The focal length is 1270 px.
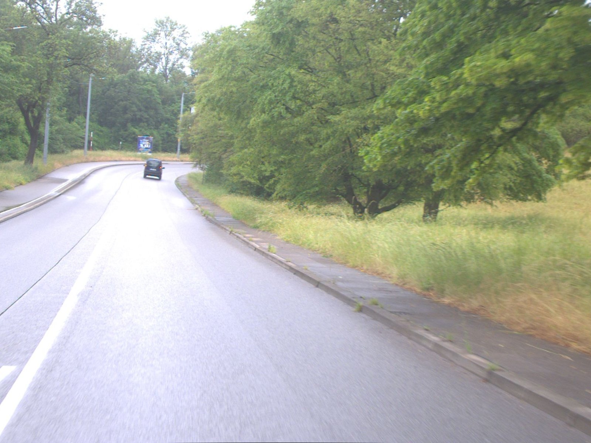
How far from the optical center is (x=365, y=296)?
17.6 m

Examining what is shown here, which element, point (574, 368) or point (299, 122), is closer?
point (574, 368)

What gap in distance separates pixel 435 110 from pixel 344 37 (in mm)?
34113

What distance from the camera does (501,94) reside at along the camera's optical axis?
632 inches

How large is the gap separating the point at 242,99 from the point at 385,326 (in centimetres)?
3741

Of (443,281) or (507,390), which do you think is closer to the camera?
(507,390)

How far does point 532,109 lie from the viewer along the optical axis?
60.1 ft

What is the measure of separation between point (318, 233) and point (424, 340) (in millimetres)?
19976

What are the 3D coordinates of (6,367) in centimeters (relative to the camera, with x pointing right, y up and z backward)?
(-252, -127, -1101)

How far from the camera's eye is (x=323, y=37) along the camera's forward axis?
46.1m

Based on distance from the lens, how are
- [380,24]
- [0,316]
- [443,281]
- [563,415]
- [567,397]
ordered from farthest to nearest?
[380,24], [443,281], [0,316], [567,397], [563,415]

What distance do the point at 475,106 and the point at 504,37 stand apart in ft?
5.08

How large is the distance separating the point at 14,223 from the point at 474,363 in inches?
1253

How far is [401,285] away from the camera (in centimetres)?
2052

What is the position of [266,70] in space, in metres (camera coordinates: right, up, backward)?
(-1.10, 5.70, -47.96)

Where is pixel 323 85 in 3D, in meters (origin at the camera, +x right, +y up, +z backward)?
(0.99, 4.76, -44.43)

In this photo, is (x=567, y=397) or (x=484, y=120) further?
(x=484, y=120)

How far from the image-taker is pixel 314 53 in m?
46.8

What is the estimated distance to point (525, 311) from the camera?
14237mm

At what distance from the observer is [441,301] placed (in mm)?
17726

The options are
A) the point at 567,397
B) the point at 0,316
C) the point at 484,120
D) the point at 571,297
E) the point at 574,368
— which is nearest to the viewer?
the point at 567,397

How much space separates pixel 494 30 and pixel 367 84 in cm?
2964

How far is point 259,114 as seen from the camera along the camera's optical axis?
159 ft
